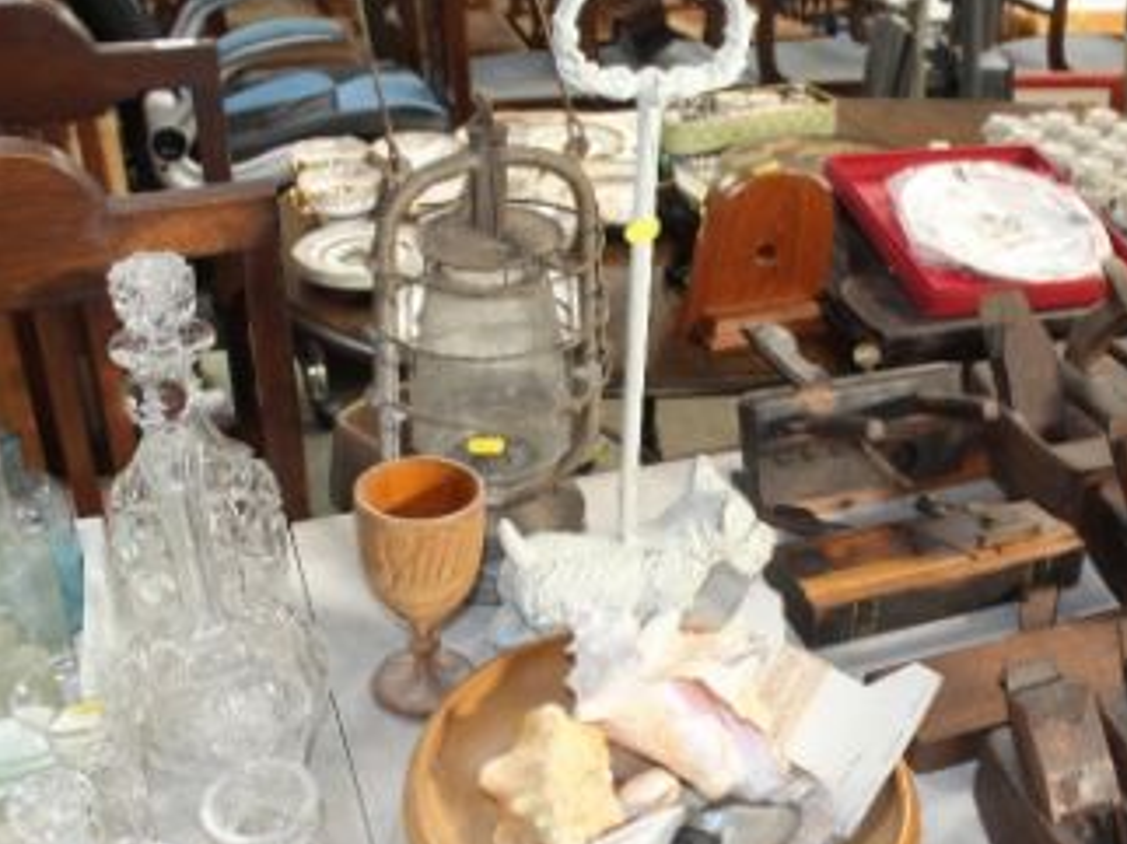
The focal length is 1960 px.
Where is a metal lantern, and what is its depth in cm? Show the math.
Position in the image: (491, 316)
Opposite edges: (481, 110), (505, 513)
Size in pixels = sqrt((505 - 481)^2 + (513 - 110)^2) = 404 px
True size ≈ 26.3 cm
Depth = focal length * true size / size in pixels = 1960 * 26.3 / 404 = 127.6 cm
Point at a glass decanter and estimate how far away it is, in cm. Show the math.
Position in the image: (201, 558)
Opposite edges: (145, 257), (236, 761)
Size in pixels = sqrt((236 - 145)^2 + (761 - 257)^2) = 512 px
True size ≈ 31.3 cm
Depth = focal length * true size / size in pixels = 1960 * 31.3 / 512 = 119.8 cm
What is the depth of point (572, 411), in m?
1.303
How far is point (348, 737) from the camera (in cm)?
124.4
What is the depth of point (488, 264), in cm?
121.8
